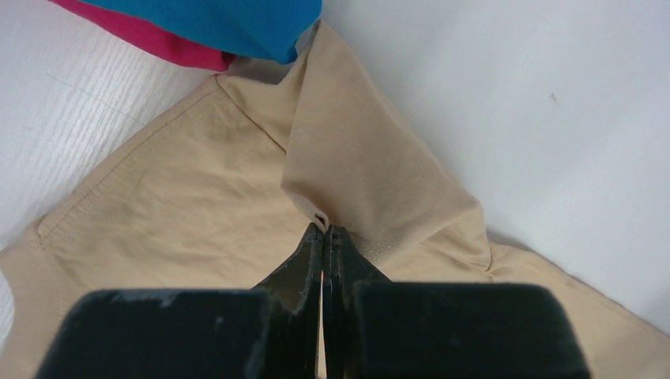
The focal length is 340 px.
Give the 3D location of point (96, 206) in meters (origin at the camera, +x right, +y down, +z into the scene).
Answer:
(-0.138, 0.009, 0.196)

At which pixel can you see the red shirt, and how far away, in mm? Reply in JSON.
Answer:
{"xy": [150, 35], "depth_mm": 141}

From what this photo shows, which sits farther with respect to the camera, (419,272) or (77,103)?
(419,272)

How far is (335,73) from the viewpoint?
16.7 cm

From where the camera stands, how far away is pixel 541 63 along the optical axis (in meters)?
0.21

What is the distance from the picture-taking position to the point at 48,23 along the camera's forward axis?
161 millimetres

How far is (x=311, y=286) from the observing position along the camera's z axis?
82 millimetres

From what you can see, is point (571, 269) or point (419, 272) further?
point (571, 269)

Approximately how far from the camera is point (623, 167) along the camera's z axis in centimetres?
24.8

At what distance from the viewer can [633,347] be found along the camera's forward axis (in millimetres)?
340

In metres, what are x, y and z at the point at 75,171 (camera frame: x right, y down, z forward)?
(-0.146, -0.010, 0.190)

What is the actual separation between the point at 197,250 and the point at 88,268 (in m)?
0.07

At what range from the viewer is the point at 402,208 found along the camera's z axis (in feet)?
0.56

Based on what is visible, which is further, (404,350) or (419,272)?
(419,272)

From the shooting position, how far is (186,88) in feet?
0.60

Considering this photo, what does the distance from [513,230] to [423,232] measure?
12.0 cm

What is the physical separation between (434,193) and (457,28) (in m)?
0.10

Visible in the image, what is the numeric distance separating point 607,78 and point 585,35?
0.04 meters
